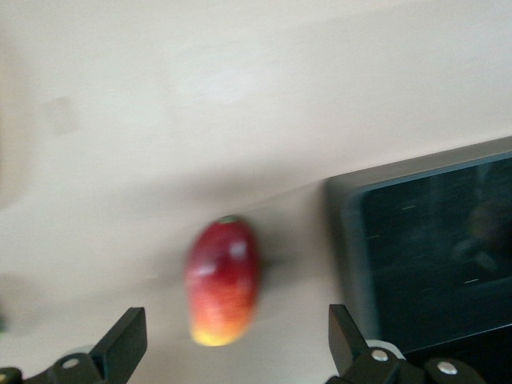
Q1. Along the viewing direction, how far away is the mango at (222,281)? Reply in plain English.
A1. Close to 0.258 meters.

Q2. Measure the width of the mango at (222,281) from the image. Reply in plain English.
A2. The mango at (222,281): about 0.065 meters.

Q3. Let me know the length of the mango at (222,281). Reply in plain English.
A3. It's 0.116 meters long.

